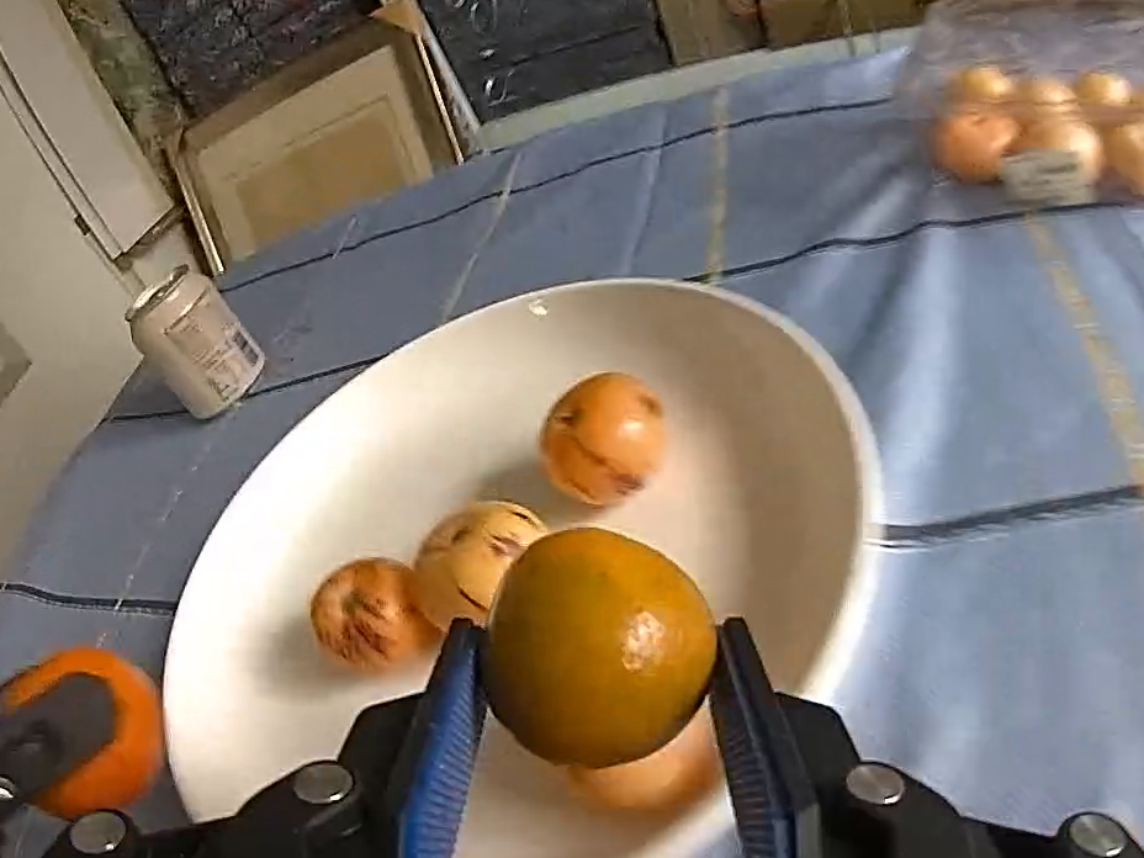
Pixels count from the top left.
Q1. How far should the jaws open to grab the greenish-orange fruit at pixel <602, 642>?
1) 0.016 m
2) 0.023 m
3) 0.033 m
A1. 3)

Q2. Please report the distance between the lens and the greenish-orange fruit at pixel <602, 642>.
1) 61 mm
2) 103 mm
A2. 2)

